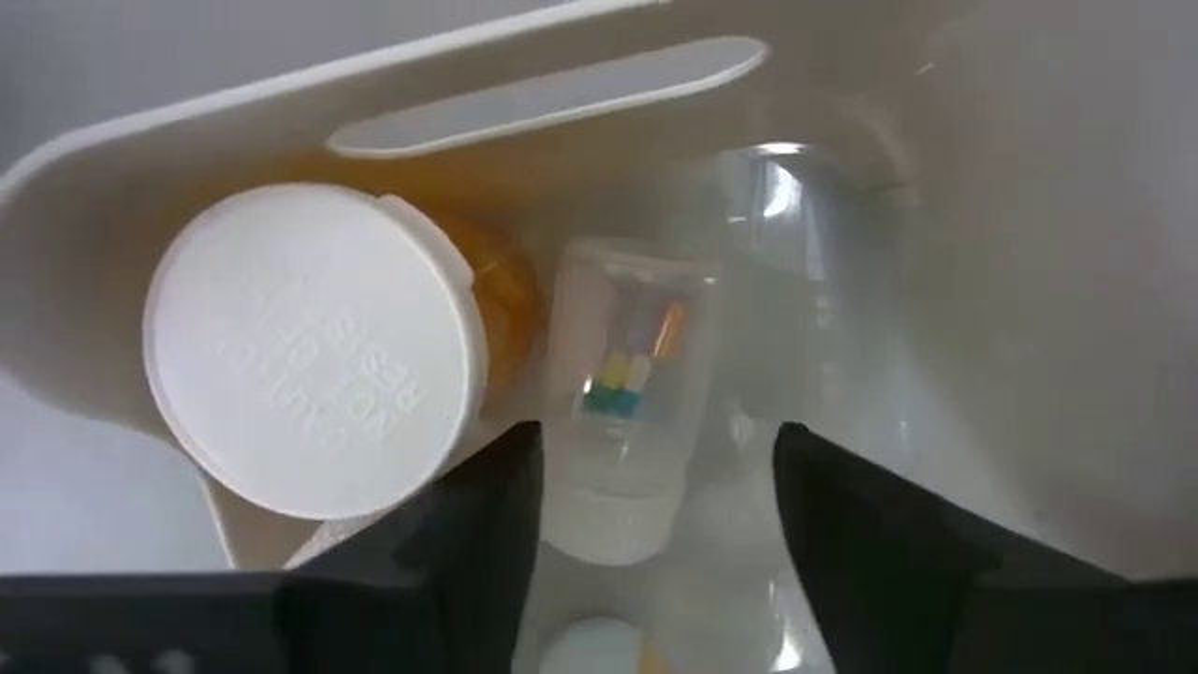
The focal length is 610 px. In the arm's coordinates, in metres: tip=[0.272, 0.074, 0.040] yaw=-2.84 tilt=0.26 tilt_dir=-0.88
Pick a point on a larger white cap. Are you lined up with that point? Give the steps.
Larger white cap: pixel (319, 347)
Where the gripper would land: (663, 400)
Error right in the picture ~ -0.046 m
Error up in the picture ~ 0.022 m
Picture right, in the arm's axes = (cos(yaw), sin(yaw)) = (cos(-2.84), sin(-2.84)) = (-0.955, -0.297)
Picture up, in the arm's axes = (-sin(yaw), cos(yaw)) = (0.297, -0.955)
Move = error right * picture right + error up * picture up = -0.046 * (-0.955, -0.297) + 0.022 * (0.297, -0.955) = (0.050, -0.007) m
Target = tip + move = (0.272, 0.074) + (0.050, -0.007) = (0.322, 0.067) m
Distance to move = sqrt(0.050**2 + (-0.007)**2) = 0.050 m
Lined up (within 0.02 m)? 0.050 >= 0.02, so no
